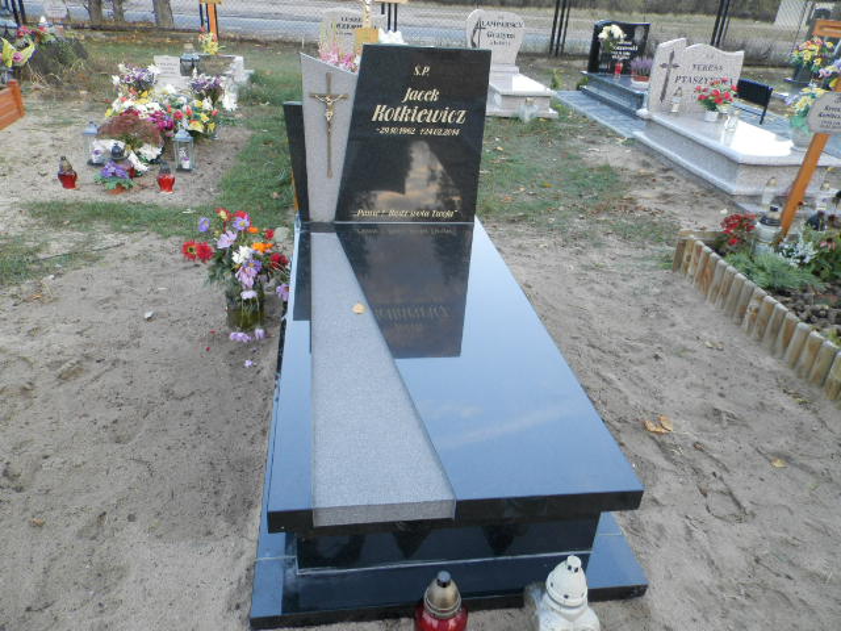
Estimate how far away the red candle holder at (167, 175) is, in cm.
387.4
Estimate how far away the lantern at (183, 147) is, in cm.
450.1
